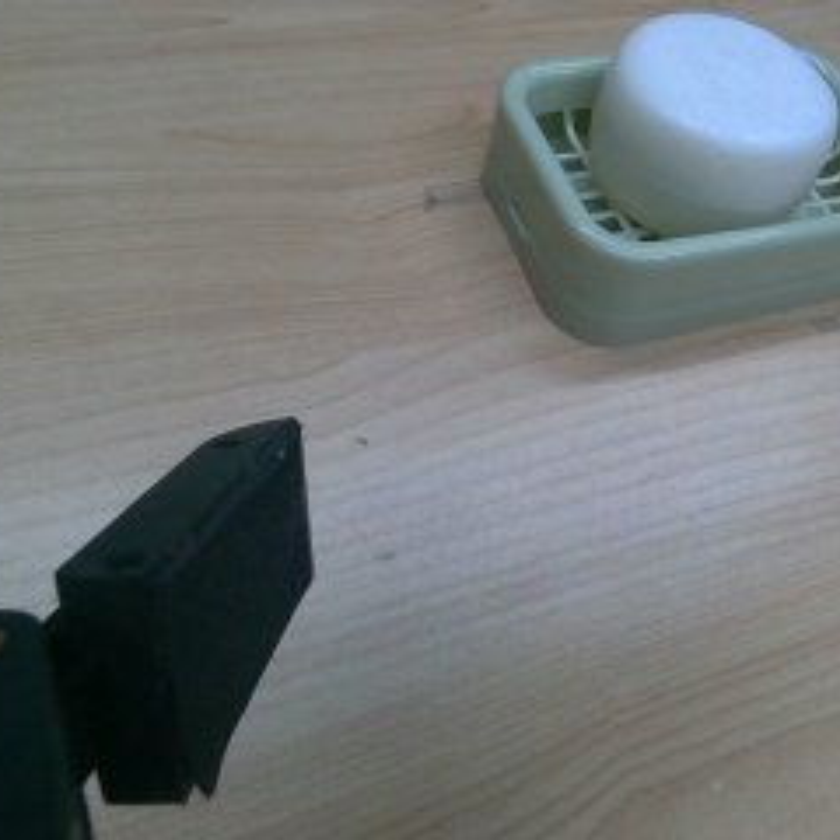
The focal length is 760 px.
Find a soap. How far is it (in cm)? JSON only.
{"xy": [715, 117], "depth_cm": 19.4}
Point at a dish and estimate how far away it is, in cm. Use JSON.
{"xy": [708, 281], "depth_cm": 20.4}
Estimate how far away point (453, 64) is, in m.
0.271
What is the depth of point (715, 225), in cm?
20.3
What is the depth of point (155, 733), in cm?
6.5
